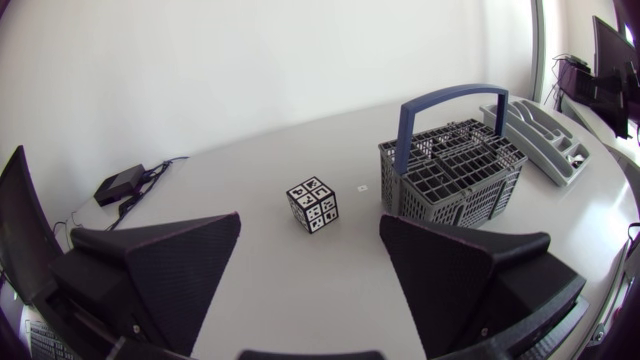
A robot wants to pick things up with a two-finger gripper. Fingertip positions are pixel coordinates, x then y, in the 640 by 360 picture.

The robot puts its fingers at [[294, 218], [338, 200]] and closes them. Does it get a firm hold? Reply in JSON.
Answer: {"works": true}

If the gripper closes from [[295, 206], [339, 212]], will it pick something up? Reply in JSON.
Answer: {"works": false, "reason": "finger_hits_object"}

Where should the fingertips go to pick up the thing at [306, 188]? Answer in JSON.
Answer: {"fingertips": [[290, 215], [339, 200]]}

